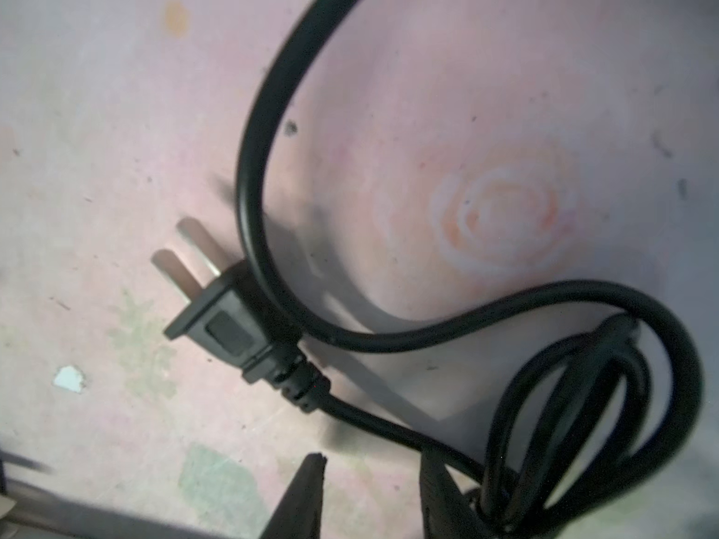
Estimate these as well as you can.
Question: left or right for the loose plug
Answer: Left

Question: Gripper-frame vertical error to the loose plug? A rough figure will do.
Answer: 5 centimetres up

